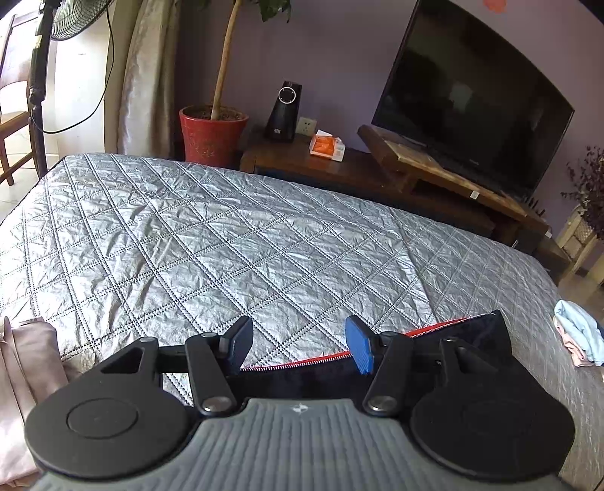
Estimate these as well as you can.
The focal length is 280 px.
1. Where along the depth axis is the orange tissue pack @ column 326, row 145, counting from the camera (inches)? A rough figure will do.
Maybe 38 in.
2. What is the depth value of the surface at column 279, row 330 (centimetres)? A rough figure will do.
It's roughly 25 cm from the lens.
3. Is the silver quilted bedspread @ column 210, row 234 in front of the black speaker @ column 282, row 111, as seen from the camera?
Yes
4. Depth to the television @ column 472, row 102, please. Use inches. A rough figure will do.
That's 32 in.
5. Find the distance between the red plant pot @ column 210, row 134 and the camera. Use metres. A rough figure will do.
Its depth is about 0.78 m.
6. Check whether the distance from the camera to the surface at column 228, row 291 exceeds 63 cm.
No
